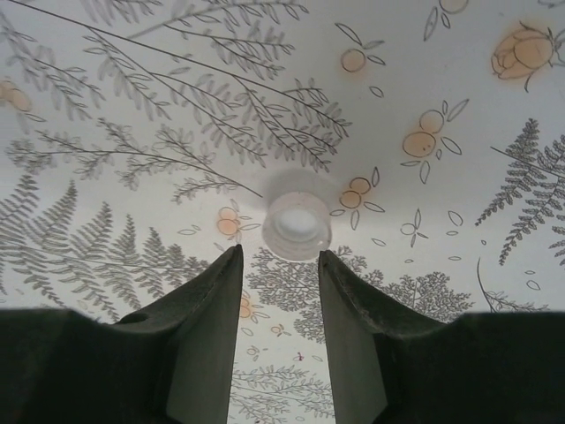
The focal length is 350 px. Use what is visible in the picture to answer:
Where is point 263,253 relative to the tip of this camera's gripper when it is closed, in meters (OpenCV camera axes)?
(-0.009, 0.003, 0.030)

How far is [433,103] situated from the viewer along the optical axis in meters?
0.132

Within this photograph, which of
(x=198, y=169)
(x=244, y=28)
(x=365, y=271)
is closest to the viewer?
(x=244, y=28)

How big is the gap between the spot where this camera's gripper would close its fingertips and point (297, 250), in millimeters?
26

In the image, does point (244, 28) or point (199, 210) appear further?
point (199, 210)

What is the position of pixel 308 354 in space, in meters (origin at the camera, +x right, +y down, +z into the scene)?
(0.015, 0.091, 0.218)

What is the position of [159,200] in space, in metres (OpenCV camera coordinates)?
(-0.061, -0.005, 0.169)

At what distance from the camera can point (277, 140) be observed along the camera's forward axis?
14.7cm

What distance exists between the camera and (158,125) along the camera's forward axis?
0.488 feet

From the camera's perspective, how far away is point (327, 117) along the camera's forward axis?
0.456ft

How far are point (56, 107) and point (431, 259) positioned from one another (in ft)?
0.609

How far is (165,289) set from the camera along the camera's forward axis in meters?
0.201

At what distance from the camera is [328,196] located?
0.158m

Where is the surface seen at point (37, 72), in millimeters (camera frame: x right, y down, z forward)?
(-102, -57, 142)

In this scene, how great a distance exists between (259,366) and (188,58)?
0.190m

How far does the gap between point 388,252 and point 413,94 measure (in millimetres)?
75

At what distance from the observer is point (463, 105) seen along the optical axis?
13.1 cm

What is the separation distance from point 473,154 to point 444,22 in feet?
0.171

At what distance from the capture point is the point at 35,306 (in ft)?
0.731

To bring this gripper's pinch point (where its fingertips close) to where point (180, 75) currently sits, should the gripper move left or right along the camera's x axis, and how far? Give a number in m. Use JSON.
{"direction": "left", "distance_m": 0.039}

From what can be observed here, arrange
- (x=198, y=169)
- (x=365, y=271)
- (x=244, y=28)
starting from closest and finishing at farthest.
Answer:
(x=244, y=28), (x=198, y=169), (x=365, y=271)

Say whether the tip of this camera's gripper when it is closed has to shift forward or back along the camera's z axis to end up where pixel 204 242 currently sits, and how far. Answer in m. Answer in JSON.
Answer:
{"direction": "forward", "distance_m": 0.031}

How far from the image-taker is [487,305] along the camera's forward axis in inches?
7.17

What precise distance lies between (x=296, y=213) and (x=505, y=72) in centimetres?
9.8

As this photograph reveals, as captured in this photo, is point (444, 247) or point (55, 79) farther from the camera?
point (444, 247)

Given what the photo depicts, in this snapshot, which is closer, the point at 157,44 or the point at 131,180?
the point at 157,44

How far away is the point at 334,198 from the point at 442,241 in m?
0.057
